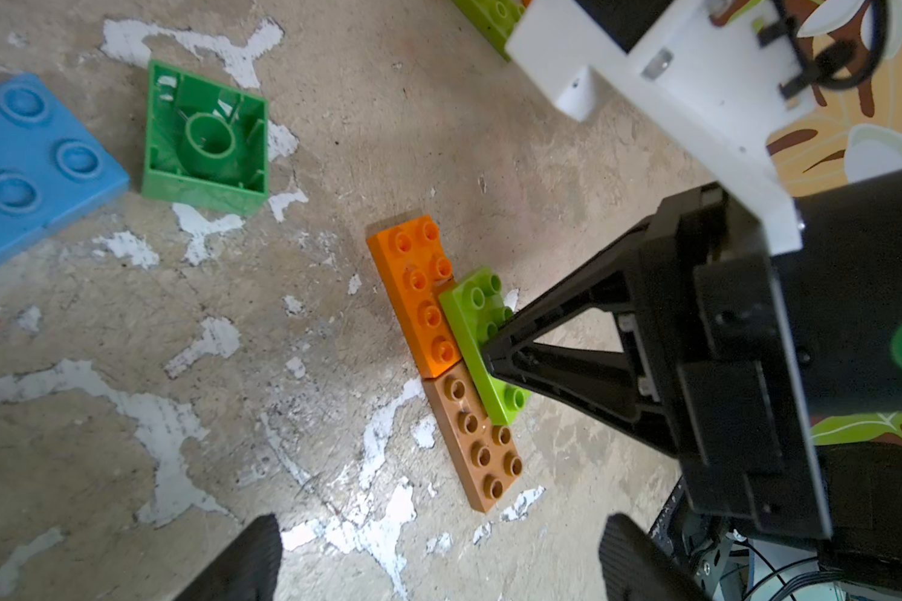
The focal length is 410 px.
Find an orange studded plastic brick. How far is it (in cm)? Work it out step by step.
Position in the image: (481, 447)
Endpoints: (451, 368), (501, 496)
Size in pixels = sqrt((501 - 451)**2 + (496 - 368)**2) = 137 px
Real size ~ 6.4 cm
Distance from the camera = focal length * real size / size in pixels = 410 * 6.4 / 137 = 19.2 cm
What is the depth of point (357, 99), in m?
0.182
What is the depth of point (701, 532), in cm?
32.9
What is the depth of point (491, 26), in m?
0.240
